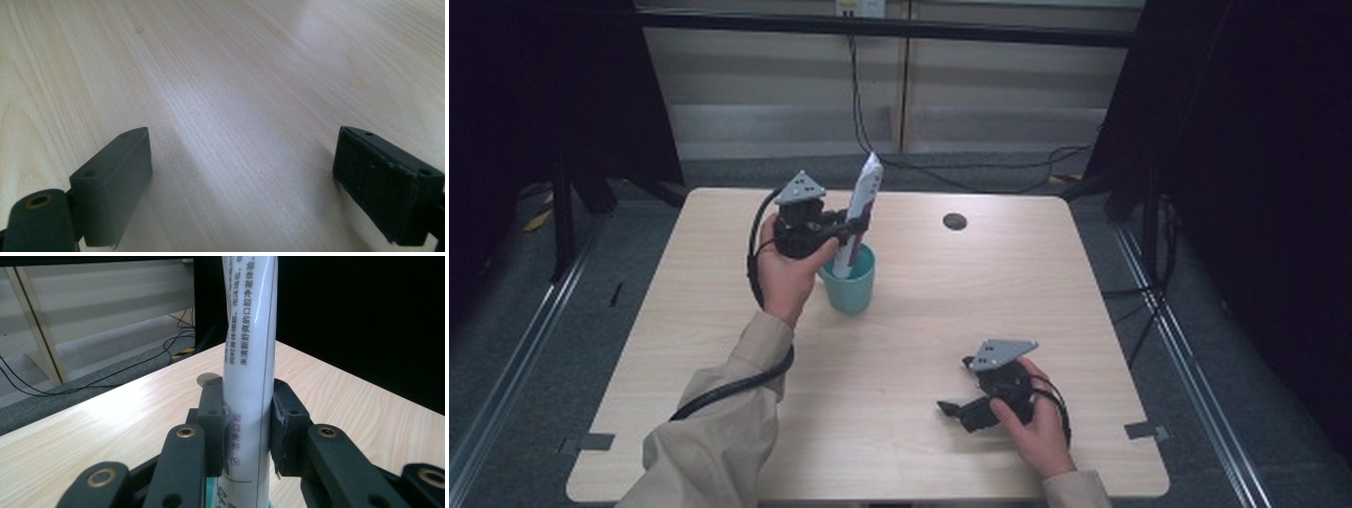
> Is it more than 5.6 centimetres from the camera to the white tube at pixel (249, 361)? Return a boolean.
true
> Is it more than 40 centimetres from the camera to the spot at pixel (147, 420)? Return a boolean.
false
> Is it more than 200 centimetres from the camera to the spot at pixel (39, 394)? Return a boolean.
false
